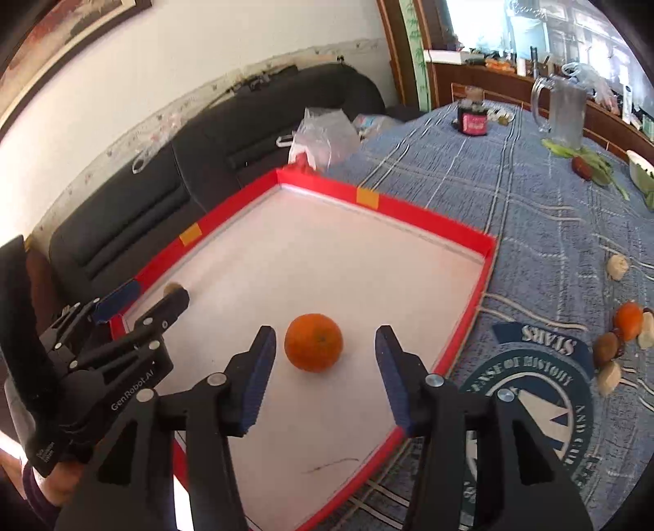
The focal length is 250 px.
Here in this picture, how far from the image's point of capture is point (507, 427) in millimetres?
48

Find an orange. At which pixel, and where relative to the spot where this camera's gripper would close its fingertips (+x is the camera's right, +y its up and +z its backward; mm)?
(313,342), offset (-7, -3, -3)

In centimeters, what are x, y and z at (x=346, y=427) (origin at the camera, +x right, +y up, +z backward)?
(1.2, -9.0, -12.4)

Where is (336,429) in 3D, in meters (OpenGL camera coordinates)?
(0.007, -0.091, -0.124)

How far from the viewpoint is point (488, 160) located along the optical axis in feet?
0.906

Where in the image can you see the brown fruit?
(172, 289)

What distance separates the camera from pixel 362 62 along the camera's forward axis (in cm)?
111.4

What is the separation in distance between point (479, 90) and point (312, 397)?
47.6 centimetres

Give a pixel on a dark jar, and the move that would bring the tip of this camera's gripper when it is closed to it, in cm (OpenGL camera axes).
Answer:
[473, 117], offset (25.1, 29.4, -18.0)

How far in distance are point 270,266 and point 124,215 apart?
943 millimetres

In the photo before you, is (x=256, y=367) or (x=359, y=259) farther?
(x=359, y=259)

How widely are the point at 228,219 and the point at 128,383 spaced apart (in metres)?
0.217

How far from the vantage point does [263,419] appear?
13.3cm

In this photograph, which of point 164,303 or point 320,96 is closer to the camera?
point 164,303

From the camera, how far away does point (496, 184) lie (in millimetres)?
240

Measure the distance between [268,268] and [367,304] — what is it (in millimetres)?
93

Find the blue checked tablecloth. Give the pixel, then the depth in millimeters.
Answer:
(531, 204), 206 millimeters

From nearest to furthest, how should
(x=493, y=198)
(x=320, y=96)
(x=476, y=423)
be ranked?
(x=476, y=423) < (x=493, y=198) < (x=320, y=96)

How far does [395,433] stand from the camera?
100 mm

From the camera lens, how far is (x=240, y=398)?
7.1 cm

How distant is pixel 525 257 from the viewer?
0.170 meters

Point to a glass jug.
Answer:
(565, 110)
